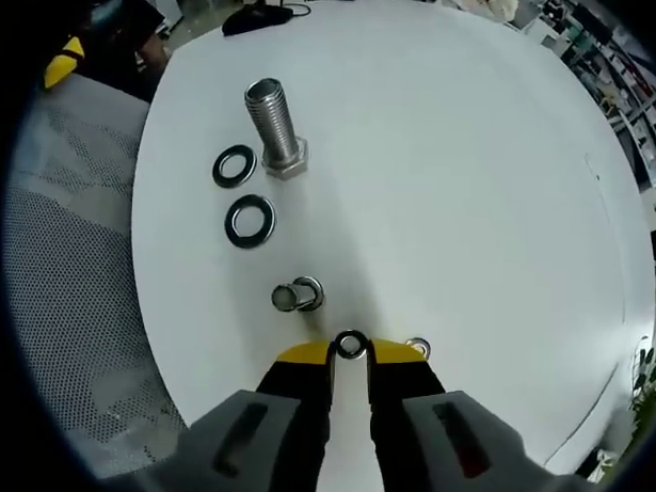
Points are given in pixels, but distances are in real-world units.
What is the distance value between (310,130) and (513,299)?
19.9 centimetres

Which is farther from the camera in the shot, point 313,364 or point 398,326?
point 398,326

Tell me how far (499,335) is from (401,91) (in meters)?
0.217

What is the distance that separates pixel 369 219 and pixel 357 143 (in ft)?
0.190

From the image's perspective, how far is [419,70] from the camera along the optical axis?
166 millimetres

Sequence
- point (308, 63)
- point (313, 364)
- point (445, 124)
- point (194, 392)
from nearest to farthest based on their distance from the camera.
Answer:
1. point (313, 364)
2. point (194, 392)
3. point (445, 124)
4. point (308, 63)

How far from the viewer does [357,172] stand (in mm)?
144

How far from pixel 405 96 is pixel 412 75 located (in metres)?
0.041

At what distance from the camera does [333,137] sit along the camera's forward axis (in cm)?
15.0

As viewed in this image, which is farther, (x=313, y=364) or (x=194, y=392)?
(x=194, y=392)

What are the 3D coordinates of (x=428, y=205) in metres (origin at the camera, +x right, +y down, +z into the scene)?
(0.066, -0.027, 0.138)

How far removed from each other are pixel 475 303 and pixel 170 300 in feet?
0.708

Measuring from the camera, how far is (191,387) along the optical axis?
0.121 m

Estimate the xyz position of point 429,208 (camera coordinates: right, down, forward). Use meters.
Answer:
(0.067, -0.025, 0.137)

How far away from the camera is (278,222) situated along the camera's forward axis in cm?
14.0

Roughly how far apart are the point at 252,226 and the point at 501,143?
224 mm

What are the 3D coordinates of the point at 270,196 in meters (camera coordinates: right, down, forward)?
(-0.038, -0.032, 0.144)

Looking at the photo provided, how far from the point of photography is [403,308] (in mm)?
127

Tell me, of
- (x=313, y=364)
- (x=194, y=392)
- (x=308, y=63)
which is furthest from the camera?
(x=308, y=63)

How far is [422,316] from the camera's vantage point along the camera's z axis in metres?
0.125

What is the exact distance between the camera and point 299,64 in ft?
0.563

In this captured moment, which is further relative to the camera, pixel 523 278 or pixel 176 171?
pixel 176 171

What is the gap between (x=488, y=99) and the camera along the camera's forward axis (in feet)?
0.518
